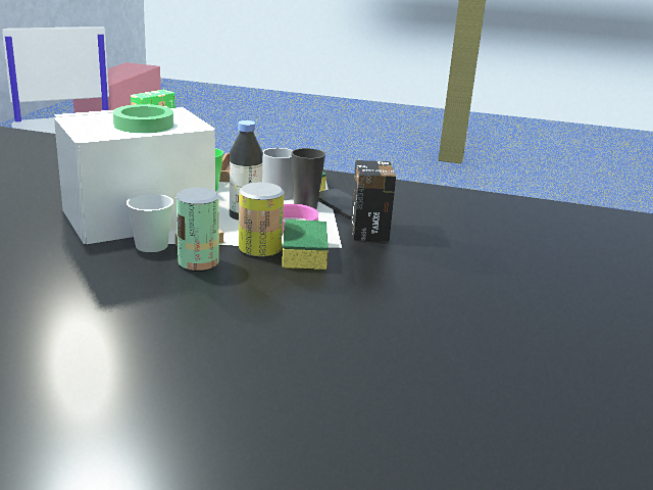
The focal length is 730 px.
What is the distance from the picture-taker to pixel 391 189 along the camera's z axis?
1.269 metres

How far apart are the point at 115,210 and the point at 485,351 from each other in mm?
651

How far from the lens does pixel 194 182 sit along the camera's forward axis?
1282 millimetres

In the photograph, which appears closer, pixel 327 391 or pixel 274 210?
pixel 327 391

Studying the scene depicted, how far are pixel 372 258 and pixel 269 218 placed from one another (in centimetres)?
19.1

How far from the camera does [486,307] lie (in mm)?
1108

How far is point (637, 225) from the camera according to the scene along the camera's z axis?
1457 mm

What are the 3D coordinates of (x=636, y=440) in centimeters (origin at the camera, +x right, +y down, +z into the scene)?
(35.1, 22.2, 84.3)

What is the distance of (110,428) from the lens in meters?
0.798

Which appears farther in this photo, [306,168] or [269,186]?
[306,168]

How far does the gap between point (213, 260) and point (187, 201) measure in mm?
111

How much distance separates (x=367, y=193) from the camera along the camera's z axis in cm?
127.0

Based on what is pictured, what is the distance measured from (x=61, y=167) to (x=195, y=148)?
0.824 ft

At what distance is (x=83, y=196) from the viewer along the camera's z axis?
1.188 meters

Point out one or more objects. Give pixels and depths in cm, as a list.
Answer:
- can [197, 229]: 112.2 cm
- cup [307, 176]: 137.9 cm
- box [372, 200]: 127.6 cm
- sponge [305, 244]: 117.8 cm

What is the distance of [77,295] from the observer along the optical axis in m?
1.062

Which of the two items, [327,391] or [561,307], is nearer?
[327,391]

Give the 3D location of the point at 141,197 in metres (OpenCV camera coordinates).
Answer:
(-0.315, -0.081, 1.227)
